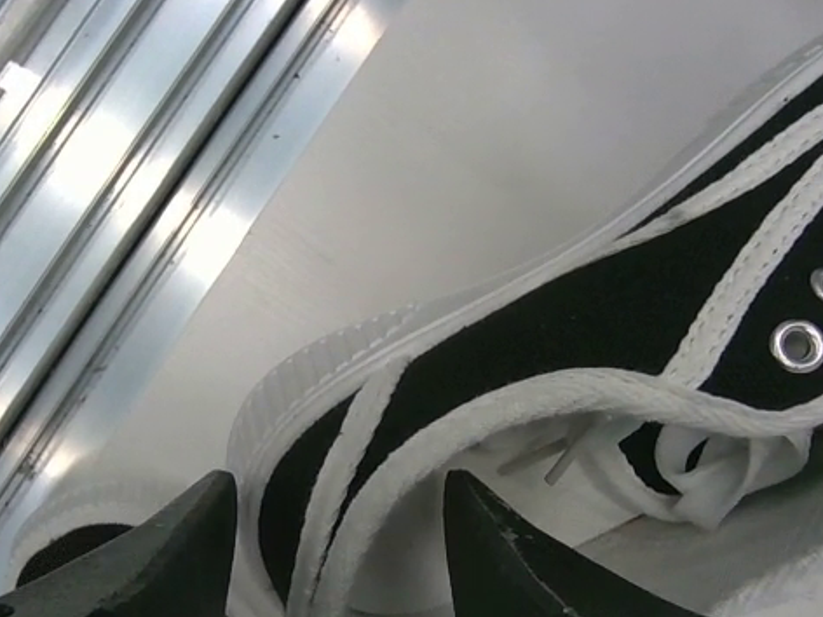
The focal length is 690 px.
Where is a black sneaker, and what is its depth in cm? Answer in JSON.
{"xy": [670, 386], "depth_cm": 10.9}
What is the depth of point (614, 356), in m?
0.114
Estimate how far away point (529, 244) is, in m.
0.332
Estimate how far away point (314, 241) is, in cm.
30.9
